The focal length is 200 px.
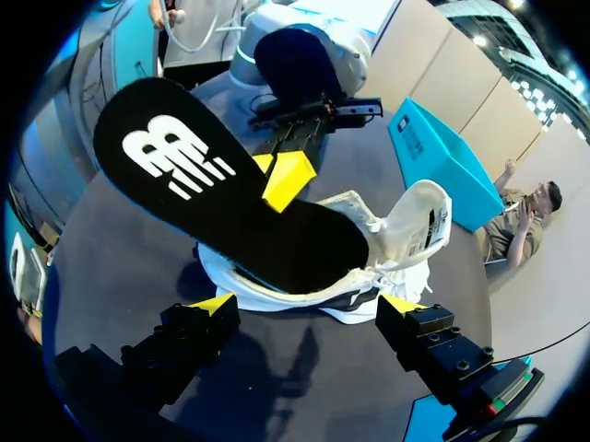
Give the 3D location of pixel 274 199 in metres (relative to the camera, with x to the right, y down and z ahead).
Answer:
(-0.021, -0.017, 0.120)

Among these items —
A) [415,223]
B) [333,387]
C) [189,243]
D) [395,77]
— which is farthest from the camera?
[395,77]

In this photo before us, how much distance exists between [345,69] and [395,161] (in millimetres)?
375

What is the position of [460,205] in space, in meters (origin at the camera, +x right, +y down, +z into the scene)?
(0.376, -0.052, 0.371)

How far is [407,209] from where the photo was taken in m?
0.153

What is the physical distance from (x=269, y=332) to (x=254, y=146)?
1.004 ft

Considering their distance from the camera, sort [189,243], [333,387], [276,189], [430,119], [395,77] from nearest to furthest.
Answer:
[276,189], [333,387], [189,243], [430,119], [395,77]

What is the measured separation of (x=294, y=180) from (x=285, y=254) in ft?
0.180

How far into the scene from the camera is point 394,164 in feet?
1.480

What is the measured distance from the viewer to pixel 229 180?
9.7 cm

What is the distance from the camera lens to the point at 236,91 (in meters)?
0.439

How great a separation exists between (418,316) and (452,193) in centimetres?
41.7

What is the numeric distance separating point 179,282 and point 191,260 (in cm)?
3.2

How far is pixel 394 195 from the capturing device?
0.379m

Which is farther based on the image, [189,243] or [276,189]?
[189,243]

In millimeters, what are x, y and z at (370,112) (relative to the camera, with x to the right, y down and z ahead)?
(50, -92, 132)

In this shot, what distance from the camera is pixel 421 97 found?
139.1 centimetres

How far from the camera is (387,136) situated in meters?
0.535

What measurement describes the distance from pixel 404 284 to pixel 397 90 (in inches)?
78.08

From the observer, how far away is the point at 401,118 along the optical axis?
49.0 cm

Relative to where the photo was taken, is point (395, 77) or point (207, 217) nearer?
point (207, 217)

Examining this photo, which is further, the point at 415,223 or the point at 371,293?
the point at 371,293

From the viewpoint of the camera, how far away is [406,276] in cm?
19.0
